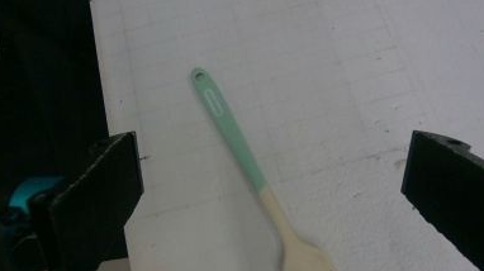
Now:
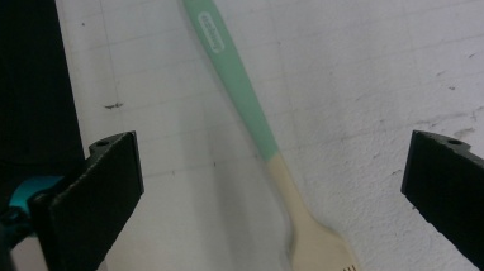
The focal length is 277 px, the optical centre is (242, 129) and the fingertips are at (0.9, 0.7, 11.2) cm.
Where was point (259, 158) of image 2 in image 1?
[252, 191]
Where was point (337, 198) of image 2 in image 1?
[314, 218]
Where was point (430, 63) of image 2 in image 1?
[369, 115]
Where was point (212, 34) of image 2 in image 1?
[214, 104]
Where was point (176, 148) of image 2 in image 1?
[190, 187]
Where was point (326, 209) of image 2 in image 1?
[306, 228]
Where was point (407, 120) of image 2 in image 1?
[359, 156]
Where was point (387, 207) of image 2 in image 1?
[352, 223]
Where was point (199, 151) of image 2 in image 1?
[207, 188]
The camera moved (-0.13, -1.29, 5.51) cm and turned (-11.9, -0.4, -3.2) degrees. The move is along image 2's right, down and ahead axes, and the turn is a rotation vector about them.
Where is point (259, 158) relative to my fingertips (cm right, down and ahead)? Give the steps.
Same point in image 1: (252, 191)
Lens distortion: small
Without the rotation = (252, 191) rotated by (11.9, 0.4, 3.2) degrees = (252, 133)
Disparity in y = 133 - 158 = -25 px
Pixels from centre = 133 - 129 = 4 px
Depth = (focal length × move down - pixels from centre × move ahead) / disparity = (277 × (-1.29) - 4 × 5.51) / (-25) = (-357.33 - 22.04) / (-25) = -379.37 / (-25) = 15.2 cm
Right of the camera = (x - centre x) × depth / focal length = (259 - 242) × 15.2 / 277 = 0.9 cm
Down from the camera = (y - centre y) × depth / focal length = (158 - 129) × 15.2 / 277 = 1.6 cm
From the fingertips = (right, down, depth) - fingertips = (0.9, 1.6, 15.2) - (0.9, 0.7, 11.2) = (0.0, 0.9, 4.0) cm
Between the fingers? no
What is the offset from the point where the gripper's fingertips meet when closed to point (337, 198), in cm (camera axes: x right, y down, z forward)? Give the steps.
Same point in image 1: (314, 218)
Lens distortion: small
Without the rotation = (314, 218) rotated by (11.9, 0.4, 3.2) degrees = (310, 162)
Disparity in y = 162 - 198 = -36 px
Pixels from centre = 162 - 129 = 33 px
Depth = (focal length × move down - pixels from centre × move ahead) / disparity = (277 × (-1.29) - 33 × 5.51) / (-36) = (-357.33 - 181.83) / (-36) = -539.16 / (-36) = 15.0 cm
Right of the camera = (x - centre x) × depth / focal length = (337 - 242) × 15.0 / 277 = 5.1 cm
Down from the camera = (y - centre y) × depth / focal length = (198 - 129) × 15.0 / 277 = 3.7 cm
From the fingertips = (right, down, depth) - fingertips = (5.1, 3.7, 15.0) - (0.9, 0.7, 11.2) = (4.2, 3.0, 3.8) cm
Between the fingers? no
